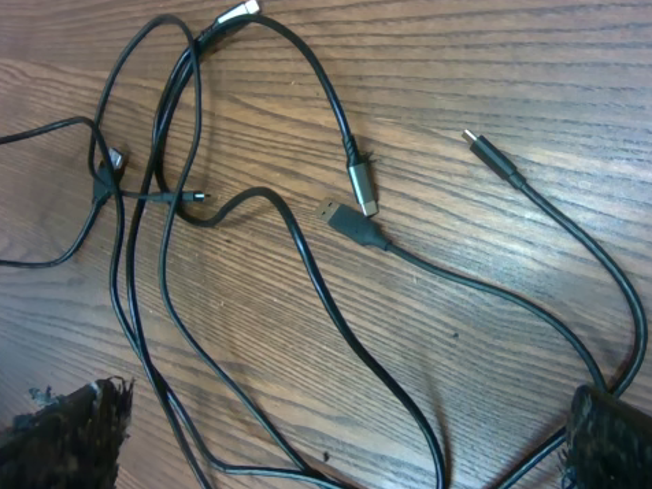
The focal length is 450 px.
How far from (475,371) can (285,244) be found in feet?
0.423

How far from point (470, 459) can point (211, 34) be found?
0.293m

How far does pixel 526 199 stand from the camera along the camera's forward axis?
0.664ft

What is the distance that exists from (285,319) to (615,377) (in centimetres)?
17.2

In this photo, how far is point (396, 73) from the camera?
236mm

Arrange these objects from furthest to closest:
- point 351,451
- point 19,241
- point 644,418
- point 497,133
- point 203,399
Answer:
point 19,241 > point 203,399 > point 351,451 > point 497,133 > point 644,418

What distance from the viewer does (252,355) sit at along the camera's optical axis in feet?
0.922

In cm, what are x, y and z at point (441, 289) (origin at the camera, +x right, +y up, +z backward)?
(5.9, -2.3, -22.2)

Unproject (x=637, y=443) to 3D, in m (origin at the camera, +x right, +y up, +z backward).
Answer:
(0.051, -0.033, -0.070)

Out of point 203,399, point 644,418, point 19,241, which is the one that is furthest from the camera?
point 19,241

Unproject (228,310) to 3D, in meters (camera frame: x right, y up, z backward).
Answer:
(-0.063, -0.042, -0.292)

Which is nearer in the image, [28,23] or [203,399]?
[203,399]

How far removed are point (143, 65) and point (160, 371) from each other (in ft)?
0.741

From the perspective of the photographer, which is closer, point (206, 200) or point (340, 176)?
point (340, 176)

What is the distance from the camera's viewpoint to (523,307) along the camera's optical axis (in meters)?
0.201

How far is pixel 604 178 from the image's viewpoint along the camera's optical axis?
186 mm

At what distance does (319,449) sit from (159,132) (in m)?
0.237

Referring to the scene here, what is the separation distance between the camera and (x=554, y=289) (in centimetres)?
19.5

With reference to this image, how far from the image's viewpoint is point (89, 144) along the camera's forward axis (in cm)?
37.0

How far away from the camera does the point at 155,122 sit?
323mm

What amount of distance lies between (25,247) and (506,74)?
419mm

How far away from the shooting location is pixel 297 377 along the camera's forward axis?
0.866ft
